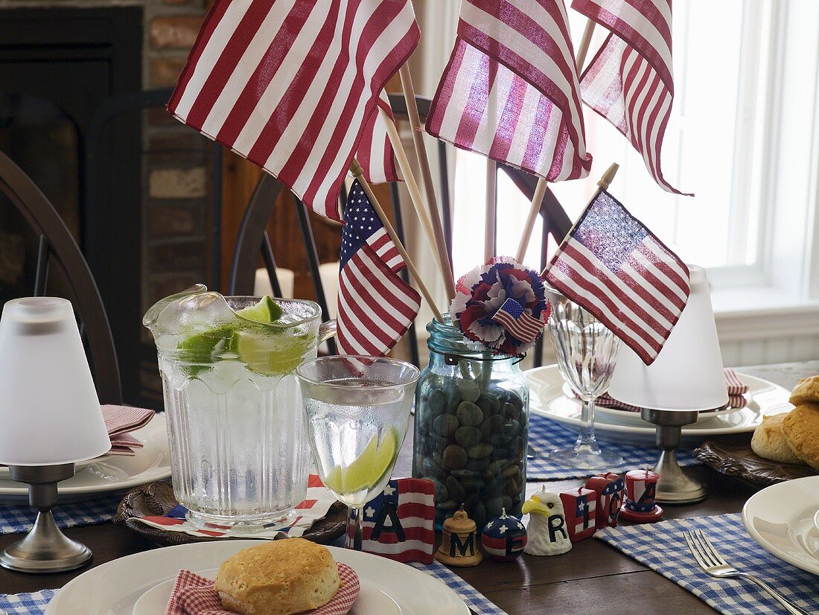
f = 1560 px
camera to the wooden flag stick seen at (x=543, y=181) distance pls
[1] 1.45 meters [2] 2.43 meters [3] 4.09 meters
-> 1
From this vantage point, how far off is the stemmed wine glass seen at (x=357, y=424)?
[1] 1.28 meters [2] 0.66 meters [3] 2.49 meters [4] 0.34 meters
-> 1
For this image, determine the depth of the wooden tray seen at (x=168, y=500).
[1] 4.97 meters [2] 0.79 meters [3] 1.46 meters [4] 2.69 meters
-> 3
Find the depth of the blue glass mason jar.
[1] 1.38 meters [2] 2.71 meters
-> 1
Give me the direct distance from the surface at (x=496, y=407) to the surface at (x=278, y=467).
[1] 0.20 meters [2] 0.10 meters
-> 1
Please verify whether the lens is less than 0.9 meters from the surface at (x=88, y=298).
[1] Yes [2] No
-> 2
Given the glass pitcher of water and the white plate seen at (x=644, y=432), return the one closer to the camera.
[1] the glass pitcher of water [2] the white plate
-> 1
